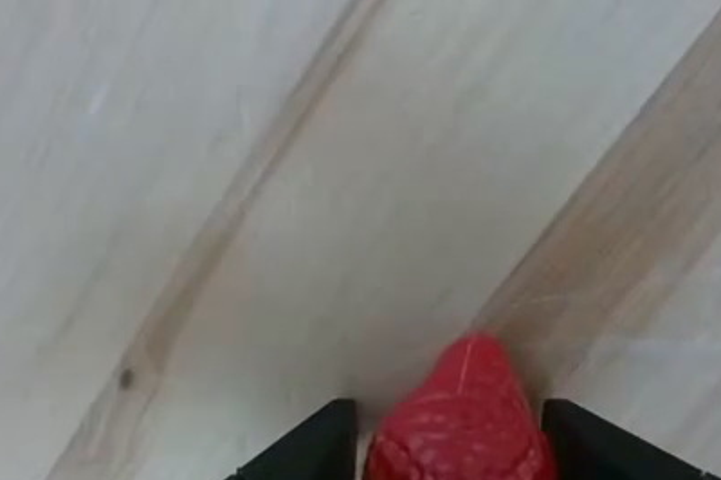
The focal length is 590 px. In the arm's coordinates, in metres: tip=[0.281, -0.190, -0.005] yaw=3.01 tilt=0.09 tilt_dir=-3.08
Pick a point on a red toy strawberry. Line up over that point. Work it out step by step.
Red toy strawberry: pixel (462, 457)
Spot straight below the gripper: (453, 429)
Error right in the picture ≈ -0.002 m
Error up in the picture ≈ 0.007 m (measured parallel to the ground, though from here the point appears below the landing spot)
Picture right, in the arm's axes = (cos(yaw), sin(yaw)) = (cos(3.01), sin(3.01)) = (-0.991, 0.131)
Picture up, in the arm's axes = (-sin(yaw), cos(yaw)) = (-0.131, -0.991)
Move = error right · picture right + error up · picture up = -0.002 · (-0.991, 0.131) + 0.007 · (-0.131, -0.991) = (0.001, -0.007) m
Goal = tip + move = (0.281, -0.190) + (0.001, -0.007) = (0.282, -0.197) m
Distance to move = √(0.001² + (-0.007)²) = 0.007 m
Already lined up (within 0.02 m)? 0.007 < 0.02, so yes
